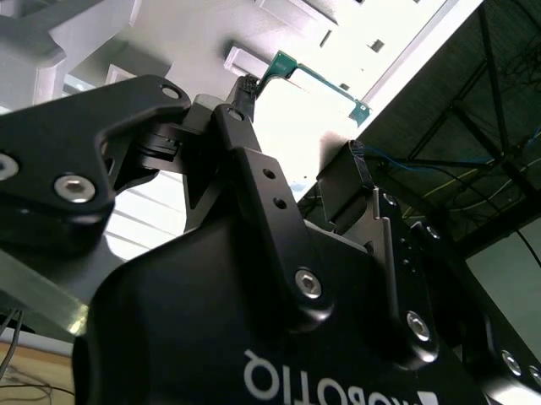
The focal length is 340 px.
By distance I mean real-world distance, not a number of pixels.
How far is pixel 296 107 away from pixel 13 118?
0.098m

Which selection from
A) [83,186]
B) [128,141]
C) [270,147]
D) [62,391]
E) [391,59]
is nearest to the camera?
[83,186]

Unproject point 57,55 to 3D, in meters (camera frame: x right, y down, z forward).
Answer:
(-0.079, -0.055, 0.123)

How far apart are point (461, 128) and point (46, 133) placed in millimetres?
1393

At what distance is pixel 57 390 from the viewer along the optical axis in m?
0.995

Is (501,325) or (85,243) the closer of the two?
(85,243)

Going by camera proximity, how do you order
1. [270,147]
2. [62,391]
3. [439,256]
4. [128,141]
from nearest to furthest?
[128,141]
[439,256]
[270,147]
[62,391]

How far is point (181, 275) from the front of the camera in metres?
0.066

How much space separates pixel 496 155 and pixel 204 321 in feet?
3.734

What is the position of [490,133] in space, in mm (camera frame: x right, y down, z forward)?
(819, -250, 1223)

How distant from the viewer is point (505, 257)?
3.644 feet

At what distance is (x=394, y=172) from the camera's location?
52.49 inches

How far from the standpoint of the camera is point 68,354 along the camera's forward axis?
92.1cm

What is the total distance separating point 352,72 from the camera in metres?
0.266

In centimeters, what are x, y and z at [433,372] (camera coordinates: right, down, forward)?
(3.9, 4.1, 7.9)

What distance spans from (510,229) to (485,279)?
0.623 feet

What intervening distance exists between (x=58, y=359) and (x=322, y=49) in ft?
3.460

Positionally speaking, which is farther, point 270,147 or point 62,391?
point 62,391

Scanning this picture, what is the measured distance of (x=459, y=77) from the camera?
3.567 feet

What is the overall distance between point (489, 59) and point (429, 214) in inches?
27.74

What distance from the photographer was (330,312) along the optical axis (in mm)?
68

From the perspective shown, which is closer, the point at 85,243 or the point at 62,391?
the point at 85,243

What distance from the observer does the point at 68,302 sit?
0.060 metres
